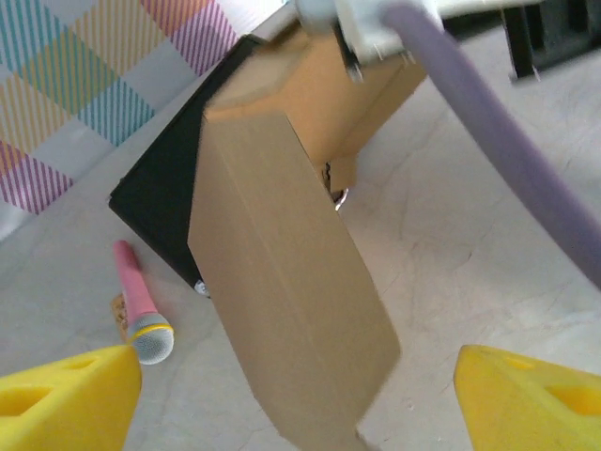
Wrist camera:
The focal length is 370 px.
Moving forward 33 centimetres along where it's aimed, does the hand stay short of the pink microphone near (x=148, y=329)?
No.
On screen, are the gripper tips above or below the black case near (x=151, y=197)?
Below.
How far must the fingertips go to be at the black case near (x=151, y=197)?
39.9 centimetres.
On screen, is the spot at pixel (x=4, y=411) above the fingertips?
No.
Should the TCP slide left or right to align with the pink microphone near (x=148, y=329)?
Left.
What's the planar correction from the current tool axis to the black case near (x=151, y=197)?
Left: 17.3 centimetres / down: 9.1 centimetres.
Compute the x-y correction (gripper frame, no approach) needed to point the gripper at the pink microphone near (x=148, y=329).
Left: 16.4 centimetres / down: 21.1 centimetres.
